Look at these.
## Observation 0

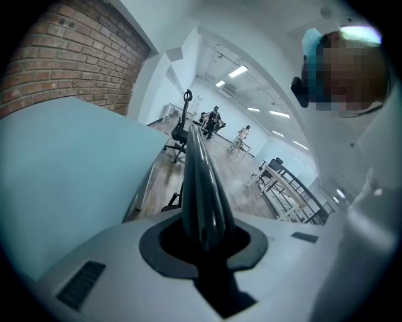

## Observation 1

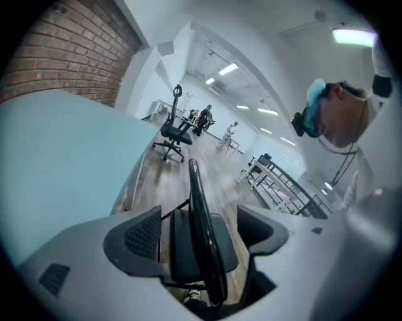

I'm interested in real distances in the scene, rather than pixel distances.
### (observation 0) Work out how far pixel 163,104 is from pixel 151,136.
3.22 metres

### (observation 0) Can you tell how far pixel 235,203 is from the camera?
1.68 metres

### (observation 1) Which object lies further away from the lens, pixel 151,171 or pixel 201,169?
pixel 201,169

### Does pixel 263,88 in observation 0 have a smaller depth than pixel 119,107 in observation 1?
no

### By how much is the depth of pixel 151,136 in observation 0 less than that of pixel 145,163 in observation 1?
0.87 metres

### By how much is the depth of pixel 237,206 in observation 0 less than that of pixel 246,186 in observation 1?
1.22 metres

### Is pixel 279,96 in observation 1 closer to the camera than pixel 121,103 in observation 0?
no

